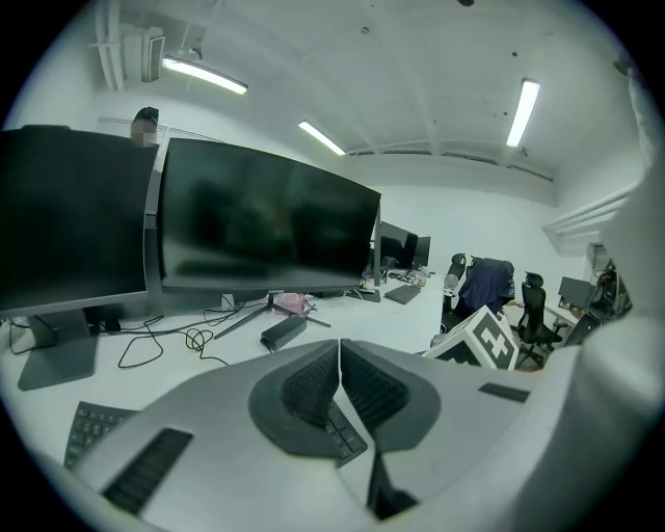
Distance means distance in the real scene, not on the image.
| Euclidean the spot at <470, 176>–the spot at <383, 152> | 2.11 m |
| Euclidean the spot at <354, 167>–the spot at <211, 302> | 4.42 m |
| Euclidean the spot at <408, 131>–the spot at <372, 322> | 3.74 m |
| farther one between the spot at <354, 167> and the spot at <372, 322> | The spot at <354, 167> |
